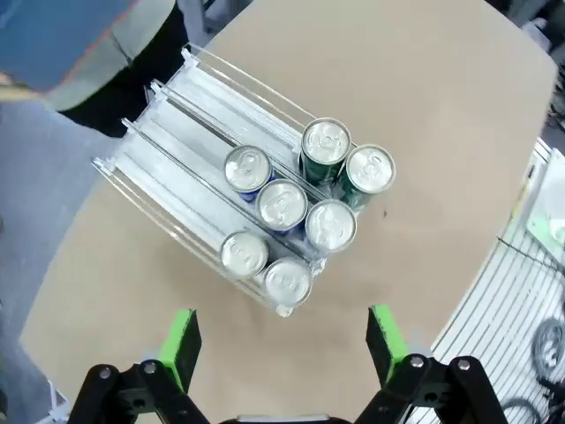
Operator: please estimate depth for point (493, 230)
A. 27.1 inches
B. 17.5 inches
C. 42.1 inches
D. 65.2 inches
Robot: B. 17.5 inches
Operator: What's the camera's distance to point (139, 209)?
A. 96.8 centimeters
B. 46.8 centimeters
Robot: B. 46.8 centimeters
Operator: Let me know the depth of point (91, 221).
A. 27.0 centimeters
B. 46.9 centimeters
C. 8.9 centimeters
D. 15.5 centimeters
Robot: B. 46.9 centimeters
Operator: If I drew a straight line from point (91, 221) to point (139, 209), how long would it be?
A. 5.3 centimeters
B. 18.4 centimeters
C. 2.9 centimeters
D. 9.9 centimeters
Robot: D. 9.9 centimeters
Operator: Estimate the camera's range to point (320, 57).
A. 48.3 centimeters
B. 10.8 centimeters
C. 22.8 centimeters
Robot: A. 48.3 centimeters
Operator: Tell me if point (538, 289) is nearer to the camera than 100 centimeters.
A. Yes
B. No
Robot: A. Yes
